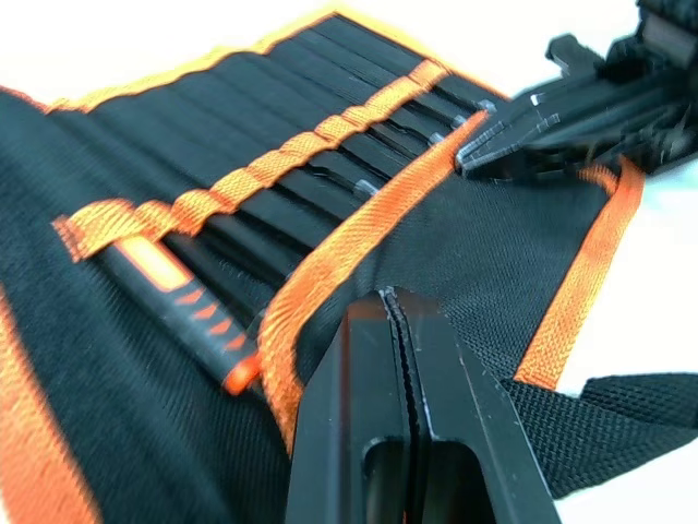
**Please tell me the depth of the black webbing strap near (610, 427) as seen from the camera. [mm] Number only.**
87

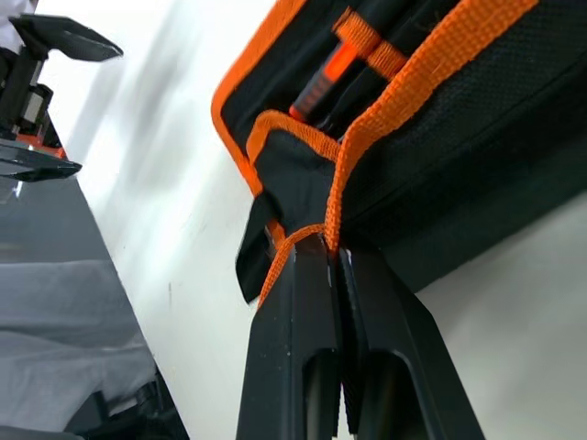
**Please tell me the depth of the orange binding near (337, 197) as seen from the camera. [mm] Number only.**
84

